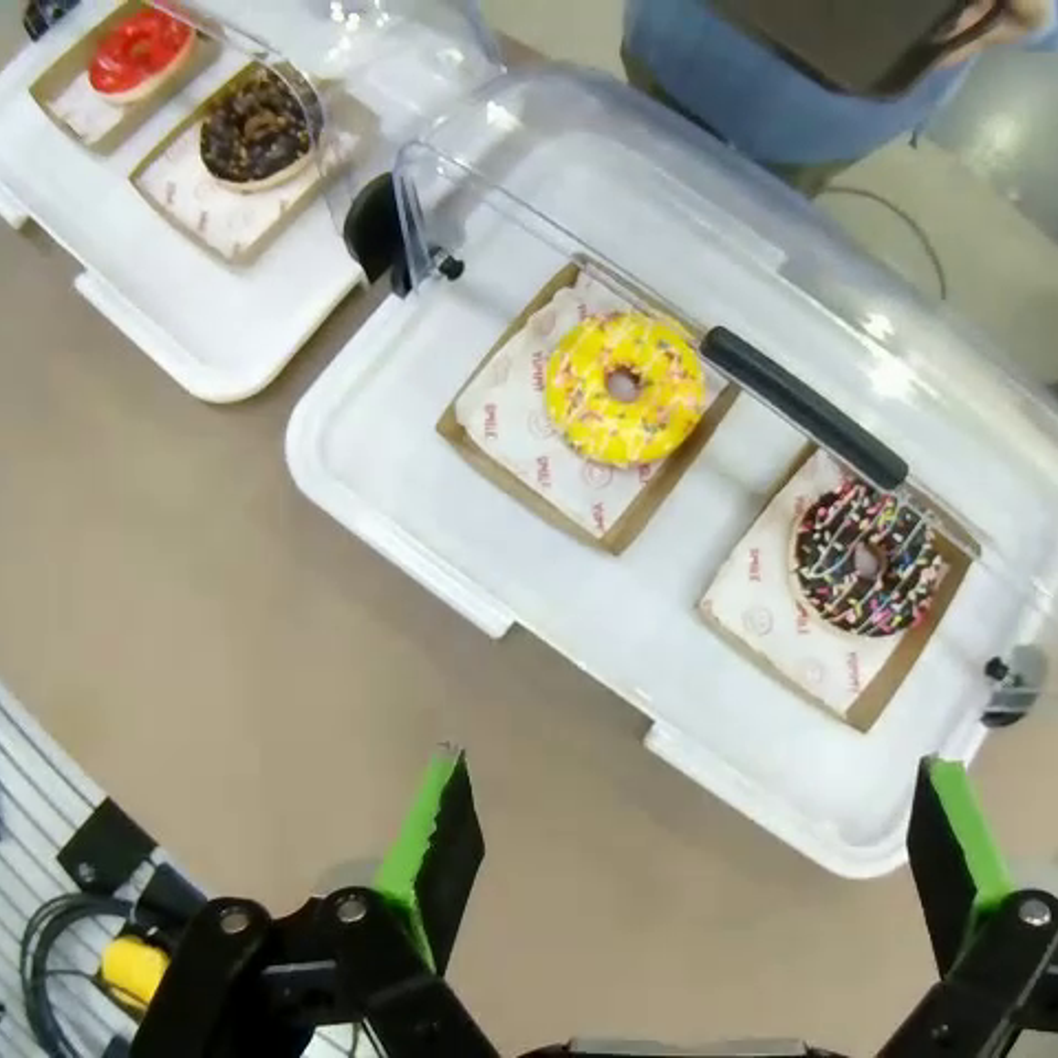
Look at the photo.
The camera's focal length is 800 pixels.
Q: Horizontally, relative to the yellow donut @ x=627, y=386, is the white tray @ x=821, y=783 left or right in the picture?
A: right
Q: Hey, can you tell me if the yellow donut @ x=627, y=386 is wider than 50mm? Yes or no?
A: yes
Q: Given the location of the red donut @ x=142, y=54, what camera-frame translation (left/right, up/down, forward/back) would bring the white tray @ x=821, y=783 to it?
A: 496mm left, then 525mm up, then 31mm back
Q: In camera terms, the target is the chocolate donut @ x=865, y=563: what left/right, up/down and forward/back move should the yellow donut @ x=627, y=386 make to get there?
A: 141mm right, then 107mm down, then 16mm back
